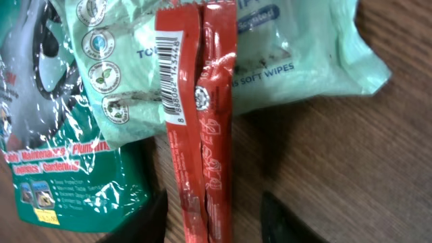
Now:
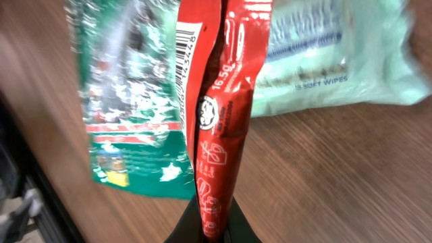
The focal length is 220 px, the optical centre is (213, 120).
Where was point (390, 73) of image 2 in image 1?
[344, 55]
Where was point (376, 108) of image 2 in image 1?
[334, 101]
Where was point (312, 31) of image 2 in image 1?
[243, 7]
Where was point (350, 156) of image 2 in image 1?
[312, 162]
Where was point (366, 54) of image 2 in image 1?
[312, 32]
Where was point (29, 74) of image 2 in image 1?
out of view
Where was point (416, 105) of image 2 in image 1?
[379, 93]
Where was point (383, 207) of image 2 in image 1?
[355, 219]
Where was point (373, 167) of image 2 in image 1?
[339, 173]
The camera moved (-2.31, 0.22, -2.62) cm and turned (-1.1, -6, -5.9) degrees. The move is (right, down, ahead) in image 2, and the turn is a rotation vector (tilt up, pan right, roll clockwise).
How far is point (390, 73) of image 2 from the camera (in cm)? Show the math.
In image 1: (344, 55)
Lens distortion: small
With the camera's turn undone = (344, 55) rotated by (1.1, 6, 5.9) degrees = (385, 62)
Parallax in y = 62 - 73 = -11 px
Pixels from centre = 62 - 120 = -58 px
Depth = (focal length · move down - pixels from centre · move ahead) / parallax = (220 · 0.22 - (-58) · (-2.62)) / (-11) = (48.4 - 151.96) / (-11) = -103.56 / (-11) = 9.4 cm
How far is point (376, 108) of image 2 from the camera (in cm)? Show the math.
In image 1: (334, 101)
Lens distortion: small
With the camera's turn undone = (334, 101) rotated by (1.1, 6, 5.9) degrees = (368, 110)
Parallax in x = 368 - 376 = -8 px, too small to triangulate
Depth by eye ≈ 11.2 cm
